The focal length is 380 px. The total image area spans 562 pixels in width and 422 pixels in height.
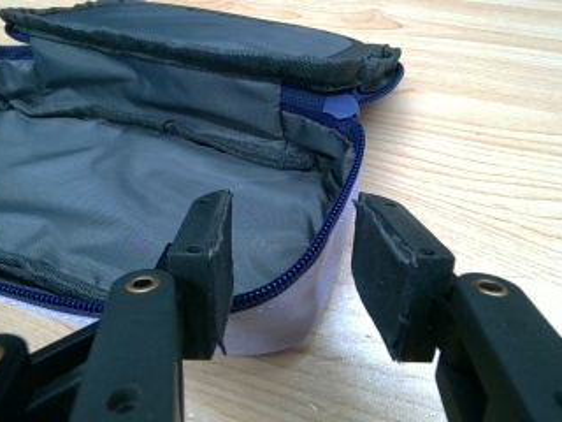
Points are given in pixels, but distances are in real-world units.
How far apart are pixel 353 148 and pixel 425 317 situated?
0.07 meters

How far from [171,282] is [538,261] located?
0.470ft

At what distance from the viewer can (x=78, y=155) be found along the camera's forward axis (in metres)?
0.19

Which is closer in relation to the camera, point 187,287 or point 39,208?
point 187,287

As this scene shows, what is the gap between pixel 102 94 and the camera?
0.20 metres

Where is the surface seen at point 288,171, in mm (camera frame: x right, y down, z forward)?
(3, -18, 173)

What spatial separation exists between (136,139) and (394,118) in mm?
132

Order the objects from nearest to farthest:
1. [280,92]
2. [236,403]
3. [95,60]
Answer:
[236,403] < [280,92] < [95,60]

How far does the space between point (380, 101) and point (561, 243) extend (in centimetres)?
10.6

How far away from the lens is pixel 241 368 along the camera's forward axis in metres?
0.13

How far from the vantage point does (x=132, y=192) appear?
16.9 centimetres

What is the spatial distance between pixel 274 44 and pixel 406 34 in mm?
108

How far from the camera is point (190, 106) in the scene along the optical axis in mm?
179

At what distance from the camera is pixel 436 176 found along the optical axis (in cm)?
17.6

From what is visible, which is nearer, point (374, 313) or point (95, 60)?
point (374, 313)

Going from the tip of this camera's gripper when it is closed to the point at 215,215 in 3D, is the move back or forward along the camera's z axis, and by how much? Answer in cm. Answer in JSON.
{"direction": "back", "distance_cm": 2.4}

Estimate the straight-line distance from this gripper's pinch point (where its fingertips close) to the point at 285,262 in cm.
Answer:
3.7

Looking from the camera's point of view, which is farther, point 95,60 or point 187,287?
point 95,60

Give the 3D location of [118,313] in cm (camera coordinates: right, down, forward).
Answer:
(-2.7, 1.7, 6.2)

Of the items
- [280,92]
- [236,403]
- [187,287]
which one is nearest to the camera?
[187,287]

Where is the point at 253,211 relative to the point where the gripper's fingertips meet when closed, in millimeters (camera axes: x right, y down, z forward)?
(-15, -6, 49)

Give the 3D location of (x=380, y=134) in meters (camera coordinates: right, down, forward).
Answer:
(0.049, -0.038, 0.192)

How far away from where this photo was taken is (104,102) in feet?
0.66

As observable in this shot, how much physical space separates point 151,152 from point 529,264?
0.17m

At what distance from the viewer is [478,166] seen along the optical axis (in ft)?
0.58

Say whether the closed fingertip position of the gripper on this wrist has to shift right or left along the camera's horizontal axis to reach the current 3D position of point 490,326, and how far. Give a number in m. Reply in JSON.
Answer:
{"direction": "right", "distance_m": 0.029}

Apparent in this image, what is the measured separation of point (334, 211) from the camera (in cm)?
9.6
